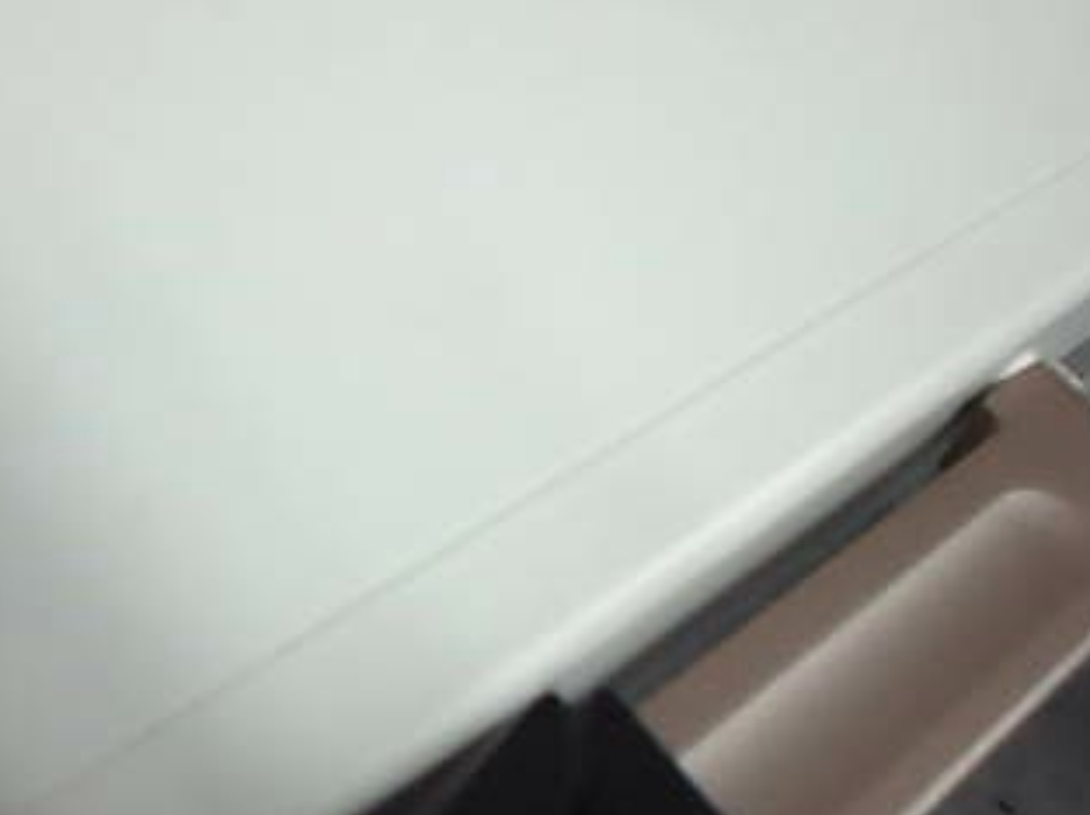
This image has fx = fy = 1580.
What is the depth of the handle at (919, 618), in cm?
14.1
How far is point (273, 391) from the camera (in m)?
0.131
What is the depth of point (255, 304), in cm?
13.6
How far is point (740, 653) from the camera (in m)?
0.140
